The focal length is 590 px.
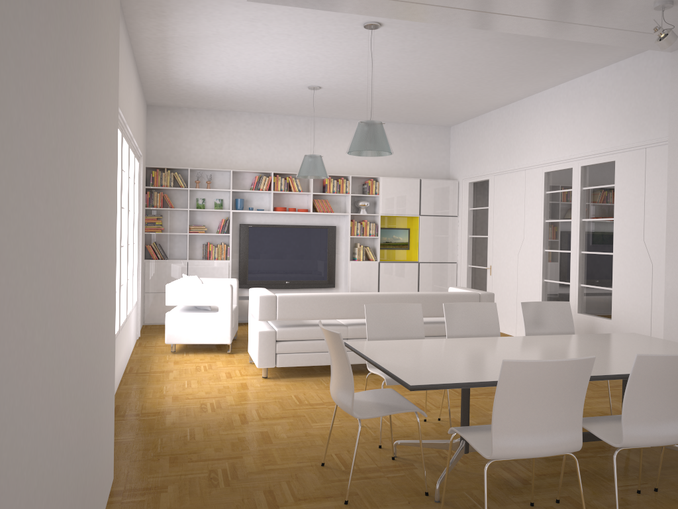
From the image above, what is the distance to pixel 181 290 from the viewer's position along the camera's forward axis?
6981 mm

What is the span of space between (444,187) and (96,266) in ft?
27.8

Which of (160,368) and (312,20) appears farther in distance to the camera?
(160,368)

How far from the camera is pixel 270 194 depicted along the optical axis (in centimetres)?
983

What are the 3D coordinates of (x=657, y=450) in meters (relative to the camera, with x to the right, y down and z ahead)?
(2.22, 1.45, 4.09)

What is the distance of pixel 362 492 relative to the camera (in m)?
3.33

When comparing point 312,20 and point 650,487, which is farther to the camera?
point 312,20

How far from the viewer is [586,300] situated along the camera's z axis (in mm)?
7260

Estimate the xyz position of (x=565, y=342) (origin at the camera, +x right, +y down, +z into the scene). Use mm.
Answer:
(1604, 714, 4165)

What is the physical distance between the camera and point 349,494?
10.8 feet

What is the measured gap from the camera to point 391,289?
33.6 ft

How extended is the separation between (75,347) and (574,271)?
6.61 meters

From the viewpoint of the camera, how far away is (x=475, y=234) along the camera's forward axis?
10388mm

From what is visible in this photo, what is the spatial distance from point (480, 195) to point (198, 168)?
16.2 feet

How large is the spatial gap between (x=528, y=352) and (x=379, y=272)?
6.41 meters

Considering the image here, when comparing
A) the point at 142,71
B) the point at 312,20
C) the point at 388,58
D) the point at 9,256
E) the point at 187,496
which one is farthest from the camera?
the point at 142,71

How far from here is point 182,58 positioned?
22.7 feet

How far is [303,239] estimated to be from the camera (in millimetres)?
10029

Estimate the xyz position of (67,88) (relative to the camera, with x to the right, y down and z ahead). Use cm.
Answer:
(-87, -49, 189)

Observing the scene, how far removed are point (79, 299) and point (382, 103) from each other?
7.48 meters

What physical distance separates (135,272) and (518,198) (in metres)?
5.54

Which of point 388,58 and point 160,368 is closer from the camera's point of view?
point 160,368

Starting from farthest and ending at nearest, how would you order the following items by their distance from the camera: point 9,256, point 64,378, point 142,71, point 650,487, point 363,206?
point 363,206 → point 142,71 → point 650,487 → point 64,378 → point 9,256
